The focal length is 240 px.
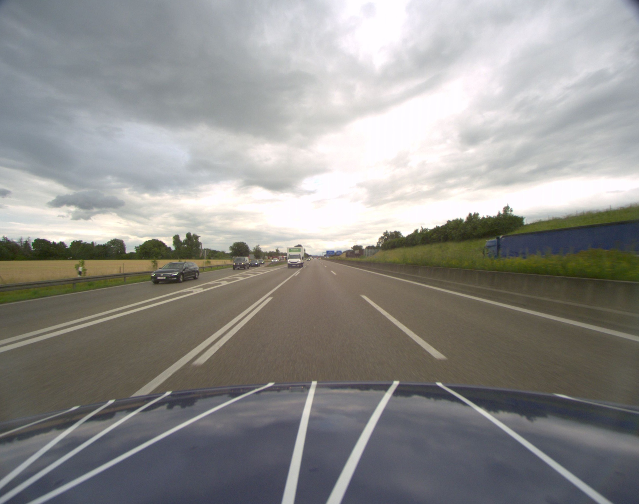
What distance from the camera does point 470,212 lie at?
2635 inches

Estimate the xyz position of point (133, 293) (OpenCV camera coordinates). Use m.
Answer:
(-9.79, 2.19, 12.48)

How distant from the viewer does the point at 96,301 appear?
1018 cm

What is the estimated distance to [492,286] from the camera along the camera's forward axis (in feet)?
27.9

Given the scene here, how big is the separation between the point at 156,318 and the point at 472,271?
11.7m

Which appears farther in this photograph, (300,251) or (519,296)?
(300,251)

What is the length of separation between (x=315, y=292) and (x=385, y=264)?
12.7 m

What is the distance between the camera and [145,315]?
7325mm

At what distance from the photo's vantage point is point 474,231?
6294cm

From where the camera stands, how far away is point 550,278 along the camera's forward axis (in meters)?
6.79

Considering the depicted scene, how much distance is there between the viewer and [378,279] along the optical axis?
17148 mm

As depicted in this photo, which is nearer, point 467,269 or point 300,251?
point 467,269

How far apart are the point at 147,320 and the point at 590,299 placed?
11.1 m

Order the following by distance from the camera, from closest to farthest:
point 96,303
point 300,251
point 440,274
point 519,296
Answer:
point 519,296, point 96,303, point 440,274, point 300,251

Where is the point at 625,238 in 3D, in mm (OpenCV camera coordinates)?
(19302, -843, 15749)

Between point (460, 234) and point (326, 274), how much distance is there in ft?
200

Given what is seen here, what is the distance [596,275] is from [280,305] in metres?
8.53

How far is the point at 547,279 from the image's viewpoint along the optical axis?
6.97 metres

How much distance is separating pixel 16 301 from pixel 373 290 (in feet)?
51.1

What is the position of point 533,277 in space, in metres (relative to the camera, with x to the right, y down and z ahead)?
(6.33, 0.77, 7.30)

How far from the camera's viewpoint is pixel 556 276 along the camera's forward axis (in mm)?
6749

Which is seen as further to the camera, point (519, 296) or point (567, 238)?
point (567, 238)

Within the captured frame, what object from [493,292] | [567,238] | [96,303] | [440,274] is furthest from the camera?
[567,238]
